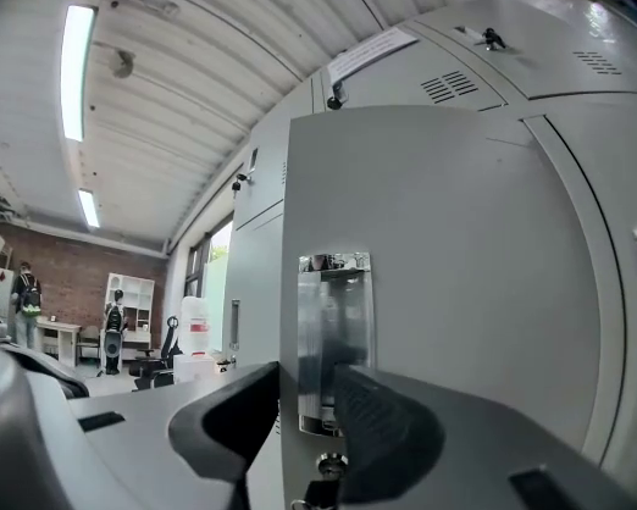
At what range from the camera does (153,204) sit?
2242 millimetres

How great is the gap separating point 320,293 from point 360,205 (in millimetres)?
62

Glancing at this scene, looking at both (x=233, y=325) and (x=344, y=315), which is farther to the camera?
(x=233, y=325)

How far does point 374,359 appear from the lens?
0.306 feet

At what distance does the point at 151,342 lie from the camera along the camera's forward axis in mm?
2717

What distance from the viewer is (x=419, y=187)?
0.11m

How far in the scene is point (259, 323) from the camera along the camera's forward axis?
0.29 meters

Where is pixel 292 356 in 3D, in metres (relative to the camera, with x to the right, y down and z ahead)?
(-0.016, 0.061, 0.101)

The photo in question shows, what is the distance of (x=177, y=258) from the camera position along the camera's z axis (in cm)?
297.9

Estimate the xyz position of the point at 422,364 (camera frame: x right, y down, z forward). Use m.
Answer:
(0.060, 0.060, 0.086)

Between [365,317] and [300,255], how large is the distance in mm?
55

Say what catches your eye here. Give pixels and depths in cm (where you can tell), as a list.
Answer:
- chrome handle (333, 325): 10.2 cm
- key (316, 500)

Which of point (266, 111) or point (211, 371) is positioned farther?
point (266, 111)

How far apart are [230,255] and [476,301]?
465 mm

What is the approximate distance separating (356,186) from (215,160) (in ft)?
7.64

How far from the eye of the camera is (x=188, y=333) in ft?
3.67

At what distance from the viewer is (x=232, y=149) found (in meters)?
1.74

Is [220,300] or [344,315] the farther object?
[220,300]
